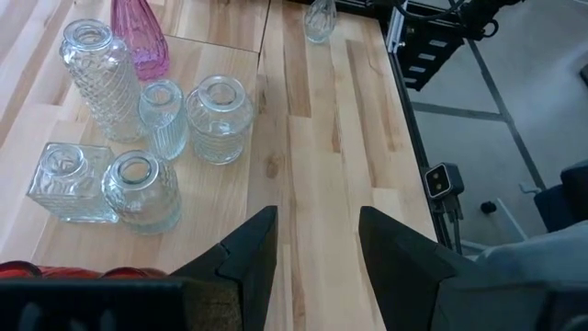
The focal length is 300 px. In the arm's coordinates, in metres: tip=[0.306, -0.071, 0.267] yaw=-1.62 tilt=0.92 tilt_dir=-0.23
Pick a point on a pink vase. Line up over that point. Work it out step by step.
Pink vase: pixel (133, 21)
Spot straight below the gripper: (251, 307)
Gap right in the picture ≈ -0.173 m
Gap up in the picture ≈ 0.287 m
Picture right, in the arm's axes = (cos(yaw), sin(yaw)) = (cos(-1.62), sin(-1.62)) = (-0.049, -0.999)
Picture up, in the arm's axes = (-sin(yaw), cos(yaw)) = (0.999, -0.049)
Move = gap right × picture right + gap up × picture up = -0.173 × (-0.049, -0.999) + 0.287 × (0.999, -0.049) = (0.295, 0.159) m
Goal = tip + move = (0.306, -0.071) + (0.295, 0.159) = (0.601, 0.088) m
Length of the move = √(0.295² + 0.159²) = 0.335 m
Lined up before moving (within 0.02 m)? 0.335 ≥ 0.02, so no
